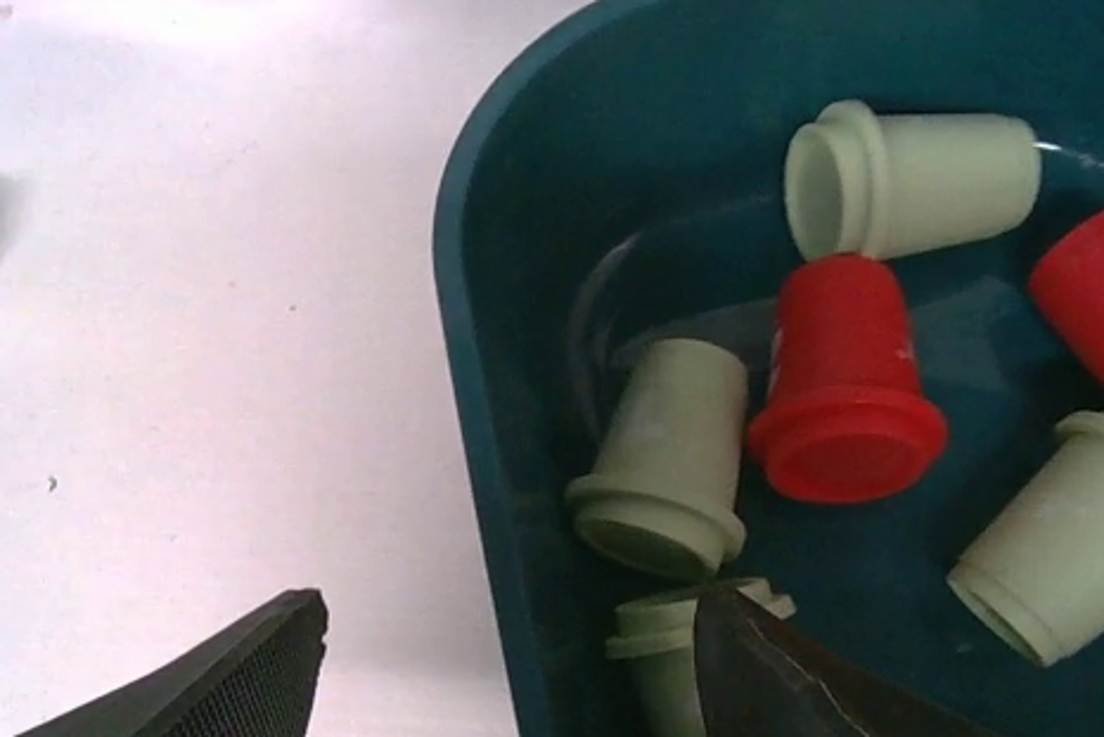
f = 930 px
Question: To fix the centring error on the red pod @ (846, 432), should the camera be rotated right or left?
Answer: right

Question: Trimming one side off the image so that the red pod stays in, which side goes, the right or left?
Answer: left

